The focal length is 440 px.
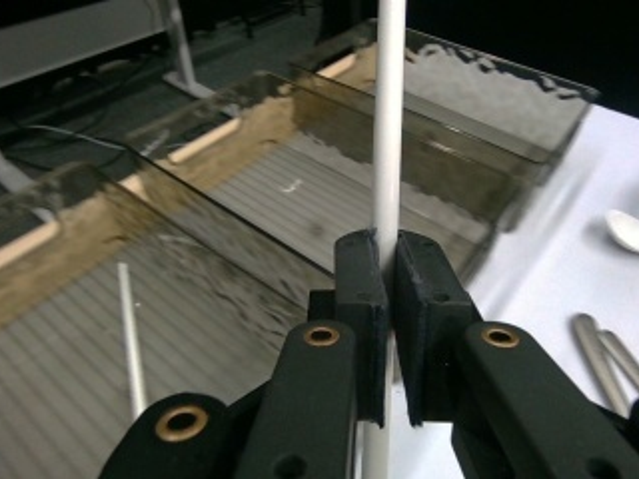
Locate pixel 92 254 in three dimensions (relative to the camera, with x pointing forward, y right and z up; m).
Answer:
(0.349, -0.177, -0.012)

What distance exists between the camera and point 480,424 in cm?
6.7

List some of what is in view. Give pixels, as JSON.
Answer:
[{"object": "chopstick", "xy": [386, 120]}]

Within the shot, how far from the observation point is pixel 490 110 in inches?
18.52

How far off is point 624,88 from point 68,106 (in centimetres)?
181.8

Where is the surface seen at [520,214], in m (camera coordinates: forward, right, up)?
(0.366, 0.175, 0.022)

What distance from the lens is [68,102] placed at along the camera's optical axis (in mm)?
1733

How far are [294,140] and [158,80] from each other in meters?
1.647

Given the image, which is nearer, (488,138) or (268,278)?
(268,278)

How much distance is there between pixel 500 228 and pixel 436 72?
0.270 metres

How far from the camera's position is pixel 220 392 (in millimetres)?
277

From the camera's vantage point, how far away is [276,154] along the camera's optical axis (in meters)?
0.442

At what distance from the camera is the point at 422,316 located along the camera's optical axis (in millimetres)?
77

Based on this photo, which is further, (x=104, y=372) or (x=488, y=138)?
(x=488, y=138)

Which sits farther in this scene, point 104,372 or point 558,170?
point 558,170

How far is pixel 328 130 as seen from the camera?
0.408m

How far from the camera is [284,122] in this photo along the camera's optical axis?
1.454ft

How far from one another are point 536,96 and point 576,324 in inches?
9.81
